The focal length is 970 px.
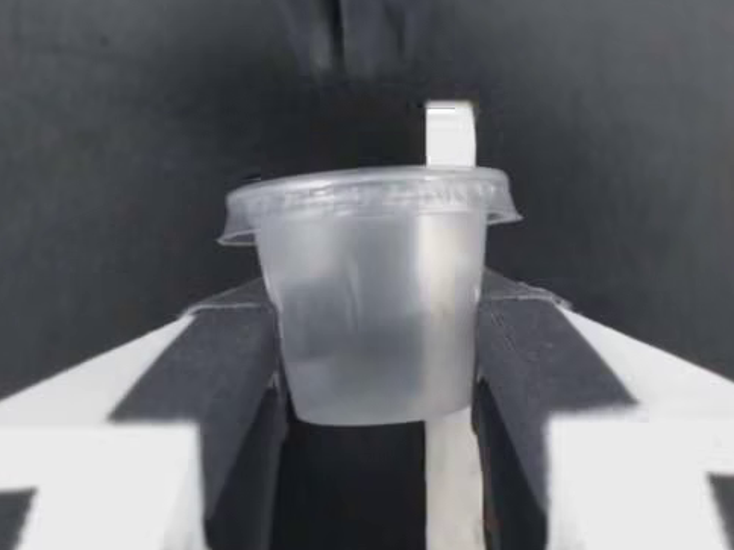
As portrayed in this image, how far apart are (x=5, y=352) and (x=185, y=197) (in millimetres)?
40

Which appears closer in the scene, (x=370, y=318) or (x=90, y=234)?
(x=370, y=318)

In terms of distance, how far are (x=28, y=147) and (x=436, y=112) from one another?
0.07m

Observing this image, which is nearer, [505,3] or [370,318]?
[370,318]

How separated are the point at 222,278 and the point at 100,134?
37mm

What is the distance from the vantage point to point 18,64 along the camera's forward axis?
0.18 m

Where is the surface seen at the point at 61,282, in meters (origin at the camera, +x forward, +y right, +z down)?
(0.170, -0.053, 0.001)

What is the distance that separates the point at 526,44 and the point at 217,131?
0.06 meters

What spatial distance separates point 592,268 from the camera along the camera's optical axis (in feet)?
0.55

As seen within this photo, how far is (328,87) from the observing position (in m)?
0.18

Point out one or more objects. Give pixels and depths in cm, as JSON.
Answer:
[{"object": "lid", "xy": [370, 199], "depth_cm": 10.4}]

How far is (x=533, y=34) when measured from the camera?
182mm

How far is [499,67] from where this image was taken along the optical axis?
180mm

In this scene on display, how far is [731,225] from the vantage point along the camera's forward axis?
0.17 meters

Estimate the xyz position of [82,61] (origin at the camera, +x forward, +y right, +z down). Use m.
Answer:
(0.183, -0.054, -0.041)

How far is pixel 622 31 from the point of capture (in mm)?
181

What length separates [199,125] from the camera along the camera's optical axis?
17.8cm
